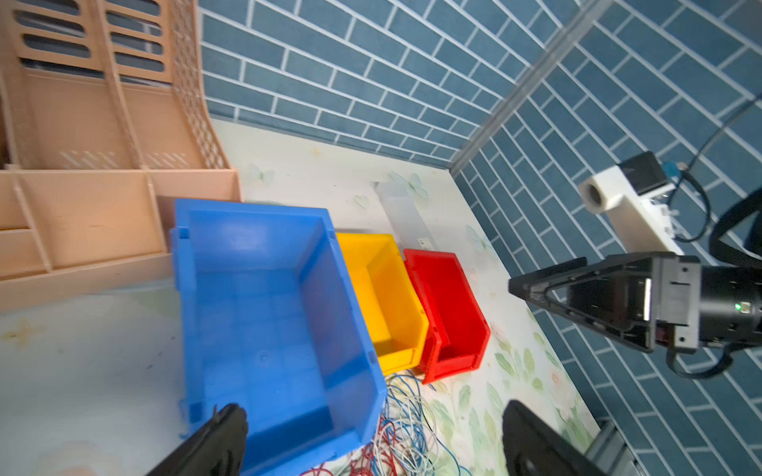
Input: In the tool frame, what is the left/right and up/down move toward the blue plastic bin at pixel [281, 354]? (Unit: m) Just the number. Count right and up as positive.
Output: [-0.108, -0.156]
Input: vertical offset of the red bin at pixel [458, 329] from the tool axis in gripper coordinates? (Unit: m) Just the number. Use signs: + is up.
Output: -0.220
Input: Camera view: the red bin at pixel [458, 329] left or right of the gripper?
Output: right
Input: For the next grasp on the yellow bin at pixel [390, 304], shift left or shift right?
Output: right
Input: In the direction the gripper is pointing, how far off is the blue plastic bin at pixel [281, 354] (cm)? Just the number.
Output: 17.3
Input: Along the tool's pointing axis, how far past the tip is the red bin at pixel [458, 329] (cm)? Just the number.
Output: 28.4
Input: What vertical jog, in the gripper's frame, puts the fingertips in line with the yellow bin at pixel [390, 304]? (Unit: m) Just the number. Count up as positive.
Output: -0.160
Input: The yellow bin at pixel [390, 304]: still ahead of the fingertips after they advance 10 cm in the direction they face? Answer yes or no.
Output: Yes.
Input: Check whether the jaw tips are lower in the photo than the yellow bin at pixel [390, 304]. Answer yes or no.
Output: Yes.
